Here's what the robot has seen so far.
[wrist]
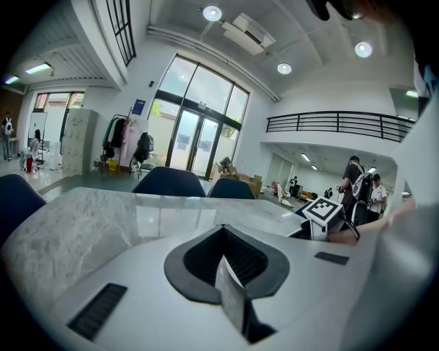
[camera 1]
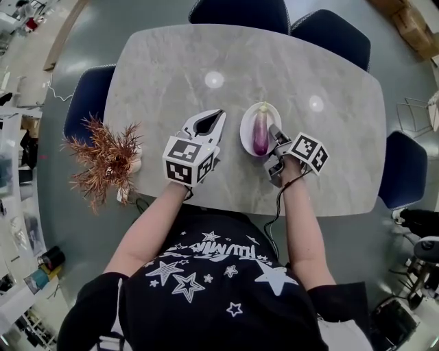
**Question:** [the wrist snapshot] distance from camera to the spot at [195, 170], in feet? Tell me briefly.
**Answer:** The depth is 12.8 feet.

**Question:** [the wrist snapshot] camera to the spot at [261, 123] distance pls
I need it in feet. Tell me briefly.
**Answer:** Its depth is about 15.0 feet.

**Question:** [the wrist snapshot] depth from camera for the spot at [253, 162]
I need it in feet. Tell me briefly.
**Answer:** Close to 15.8 feet.

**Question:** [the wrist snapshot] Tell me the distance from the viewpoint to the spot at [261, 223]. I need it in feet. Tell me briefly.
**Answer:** Around 1.4 feet.

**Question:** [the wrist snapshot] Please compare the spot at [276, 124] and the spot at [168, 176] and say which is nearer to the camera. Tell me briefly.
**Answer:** I'd say the spot at [168, 176].

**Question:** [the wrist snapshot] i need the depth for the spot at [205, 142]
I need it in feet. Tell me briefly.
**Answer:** Maybe 12.6 feet.

